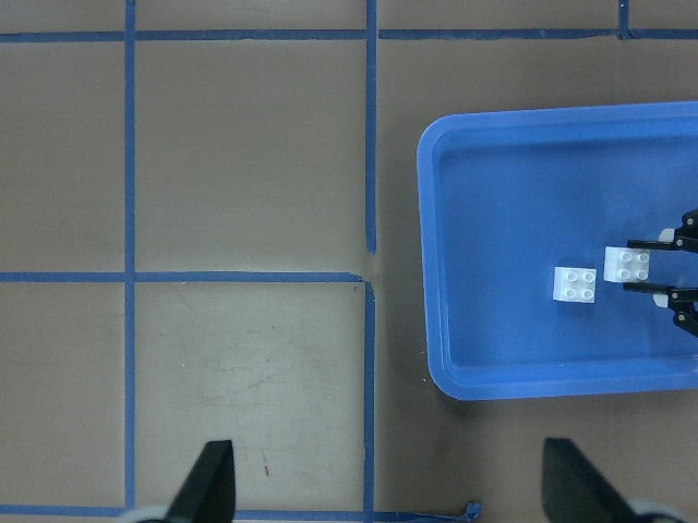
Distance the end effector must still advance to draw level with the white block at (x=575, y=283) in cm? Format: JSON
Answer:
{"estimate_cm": 32.1}
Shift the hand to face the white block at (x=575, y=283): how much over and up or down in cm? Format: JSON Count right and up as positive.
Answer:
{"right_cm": 19.6, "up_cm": 0.2}
